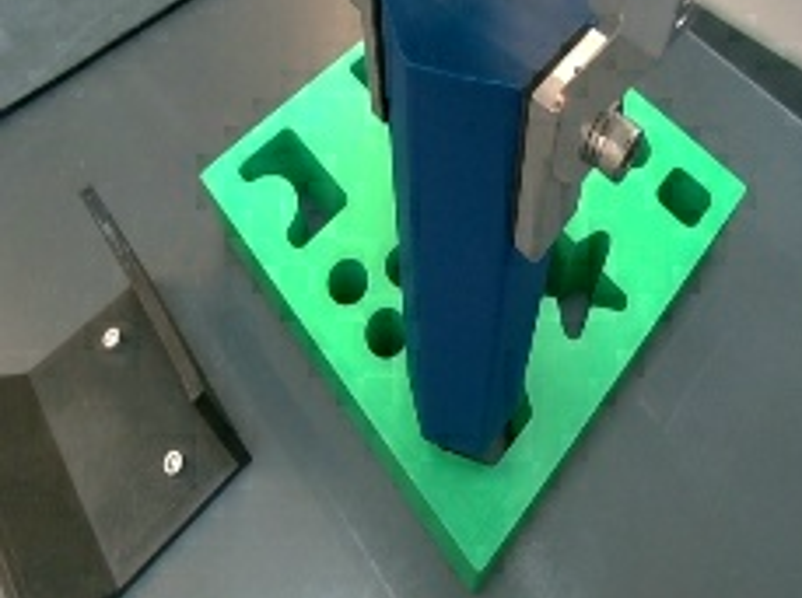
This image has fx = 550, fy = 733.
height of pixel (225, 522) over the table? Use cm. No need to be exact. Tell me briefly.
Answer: It's 0 cm up.
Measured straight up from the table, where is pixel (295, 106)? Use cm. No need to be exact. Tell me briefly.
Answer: Its height is 5 cm.
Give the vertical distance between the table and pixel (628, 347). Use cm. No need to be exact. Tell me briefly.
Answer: It's 5 cm up.
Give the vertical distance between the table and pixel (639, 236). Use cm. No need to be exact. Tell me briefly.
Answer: It's 5 cm up.
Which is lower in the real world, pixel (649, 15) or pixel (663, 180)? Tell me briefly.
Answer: It's pixel (663, 180).
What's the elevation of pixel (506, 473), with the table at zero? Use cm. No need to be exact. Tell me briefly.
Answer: It's 5 cm up.
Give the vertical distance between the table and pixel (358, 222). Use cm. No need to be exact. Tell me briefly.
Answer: Its height is 5 cm.
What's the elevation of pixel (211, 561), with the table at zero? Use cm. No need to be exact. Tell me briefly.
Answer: Its height is 0 cm.
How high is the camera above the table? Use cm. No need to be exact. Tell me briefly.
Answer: The camera is at 30 cm.
